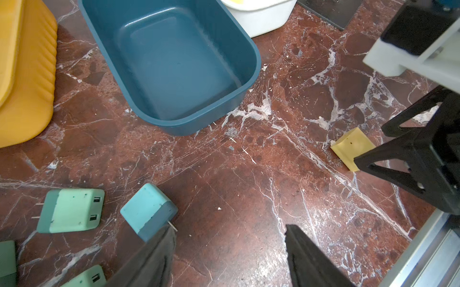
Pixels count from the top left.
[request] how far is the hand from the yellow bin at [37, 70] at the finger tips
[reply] approximately 30.1 cm
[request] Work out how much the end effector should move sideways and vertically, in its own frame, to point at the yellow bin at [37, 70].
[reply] left 24.4 cm, then up 7.3 cm
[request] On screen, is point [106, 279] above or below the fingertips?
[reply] below
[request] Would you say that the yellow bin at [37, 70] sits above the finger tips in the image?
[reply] yes
